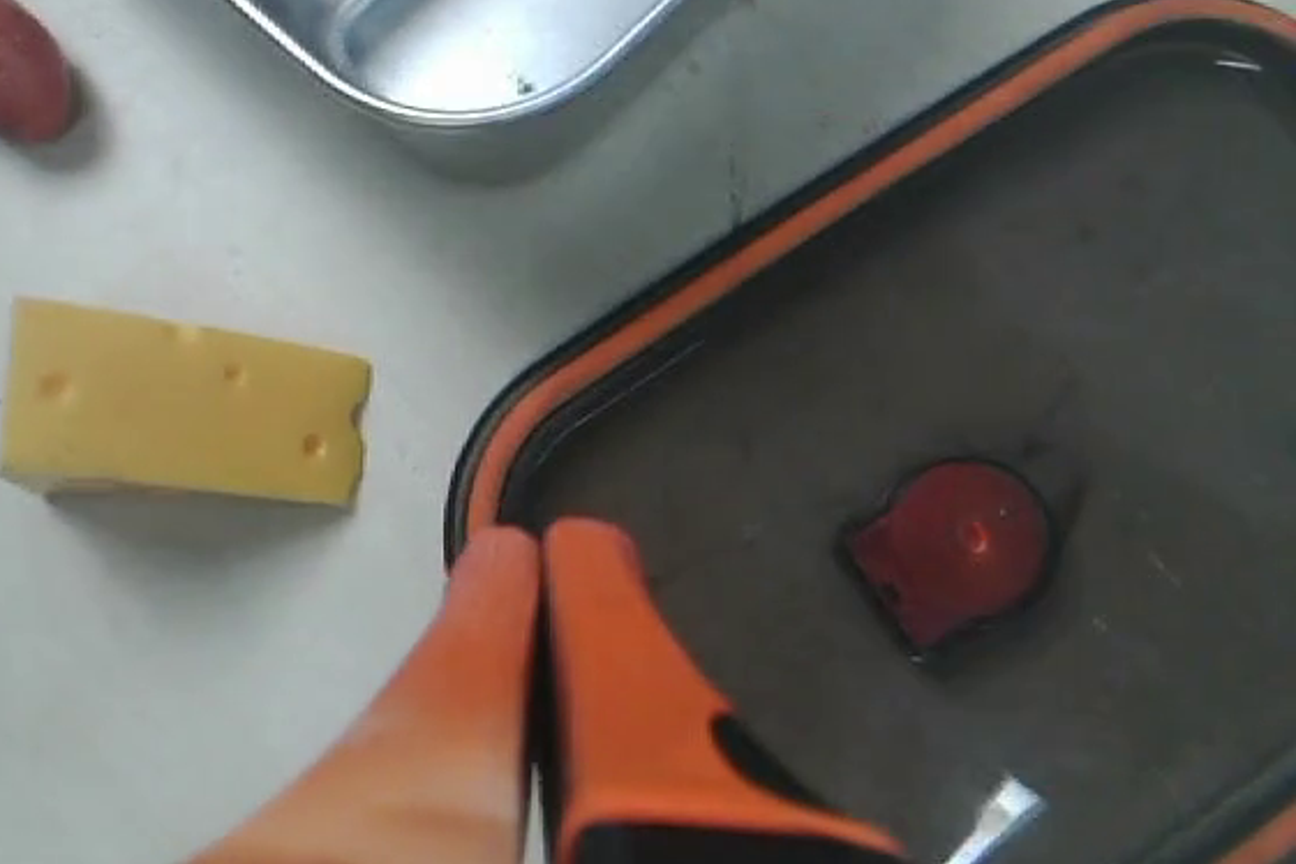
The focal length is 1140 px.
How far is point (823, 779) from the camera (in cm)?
22.5
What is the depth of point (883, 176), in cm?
24.3
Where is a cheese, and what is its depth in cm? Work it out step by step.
Pixel: (190, 407)
Endpoints: (5, 393), (363, 432)
Apparent size = √((363 - 5)² + (432 - 393)²) = 360 px
Physical size ≈ 7.1 cm
Distance from the camera = focal length × physical size / apparent size = 1140 × 7.1 / 360 = 22.5 cm
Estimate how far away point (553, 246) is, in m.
0.257
